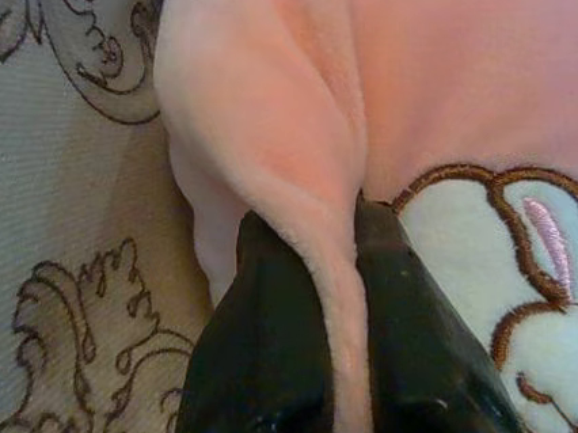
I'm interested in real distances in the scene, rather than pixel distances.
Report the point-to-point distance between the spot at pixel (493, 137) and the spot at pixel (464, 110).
0.3 in.
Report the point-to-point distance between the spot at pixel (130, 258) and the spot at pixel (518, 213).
3.4 in.
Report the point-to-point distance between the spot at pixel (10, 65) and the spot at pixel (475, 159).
3.7 in.
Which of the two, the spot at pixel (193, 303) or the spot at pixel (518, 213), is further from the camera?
The spot at pixel (193, 303).
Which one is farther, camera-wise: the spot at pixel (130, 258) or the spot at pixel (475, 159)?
The spot at pixel (130, 258).
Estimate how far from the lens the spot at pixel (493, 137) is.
3.8 in.
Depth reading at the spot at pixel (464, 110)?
3.8 in.
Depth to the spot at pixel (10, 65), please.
4.5 in.
